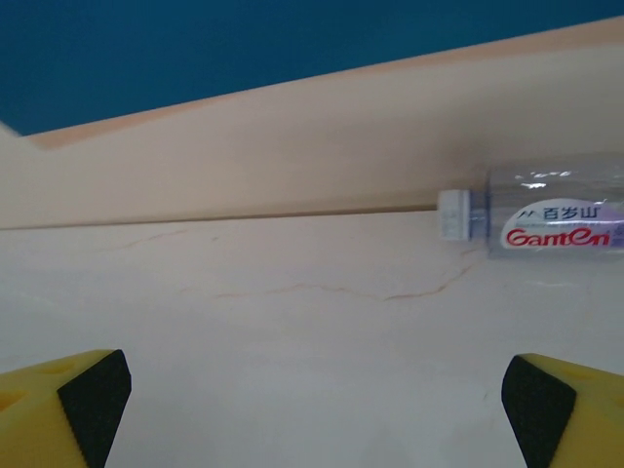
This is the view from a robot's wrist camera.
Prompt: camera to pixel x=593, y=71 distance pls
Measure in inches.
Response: approximately 6.8in

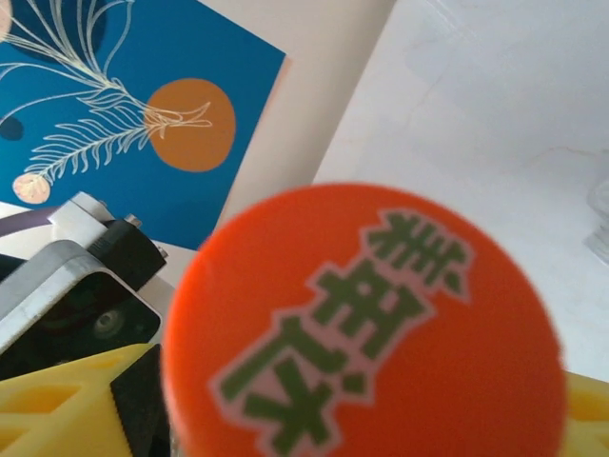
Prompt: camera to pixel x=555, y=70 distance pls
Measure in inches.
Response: approximately 15.3in

